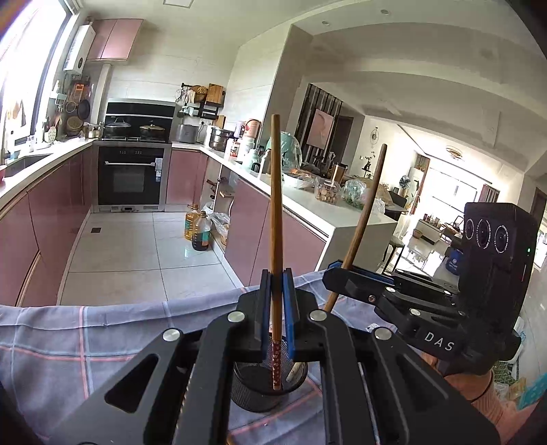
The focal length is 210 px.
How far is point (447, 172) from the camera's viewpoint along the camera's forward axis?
4725mm

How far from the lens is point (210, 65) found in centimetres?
211.0

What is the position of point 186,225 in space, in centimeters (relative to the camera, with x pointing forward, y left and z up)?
(181.3, 80.8, -3.5)

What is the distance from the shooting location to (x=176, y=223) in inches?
80.71

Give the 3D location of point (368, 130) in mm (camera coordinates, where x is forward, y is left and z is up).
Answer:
(4236, -2178, 2105)

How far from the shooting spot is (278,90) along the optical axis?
1.587 meters

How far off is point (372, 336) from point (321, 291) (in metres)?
0.452

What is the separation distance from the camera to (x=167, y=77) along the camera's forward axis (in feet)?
6.251

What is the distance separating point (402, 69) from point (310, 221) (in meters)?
2.121

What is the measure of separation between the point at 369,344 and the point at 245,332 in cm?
4.9

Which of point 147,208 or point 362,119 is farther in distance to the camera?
point 362,119

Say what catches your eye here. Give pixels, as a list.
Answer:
- dark chopstick [368, 212]
- light wooden chopstick [275, 205]
- black mesh holder [260, 394]
- blue-grey checked cloth [85, 342]

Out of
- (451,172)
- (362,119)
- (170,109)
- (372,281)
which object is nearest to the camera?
(372,281)

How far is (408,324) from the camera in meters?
0.086

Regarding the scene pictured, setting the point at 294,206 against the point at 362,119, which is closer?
the point at 294,206

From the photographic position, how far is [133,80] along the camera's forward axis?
1676 millimetres

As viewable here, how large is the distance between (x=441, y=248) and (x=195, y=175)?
4.929m

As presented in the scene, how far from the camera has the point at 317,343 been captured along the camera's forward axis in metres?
0.068
